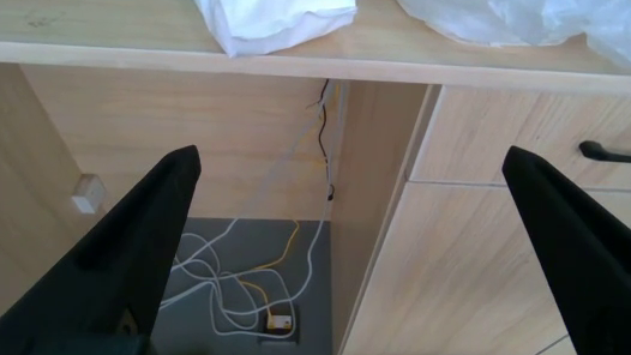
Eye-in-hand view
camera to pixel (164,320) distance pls Close to 114.4 cm.
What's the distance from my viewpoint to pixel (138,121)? Maybe 100.6 cm.
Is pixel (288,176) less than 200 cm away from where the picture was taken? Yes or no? yes
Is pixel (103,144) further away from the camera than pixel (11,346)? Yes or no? yes
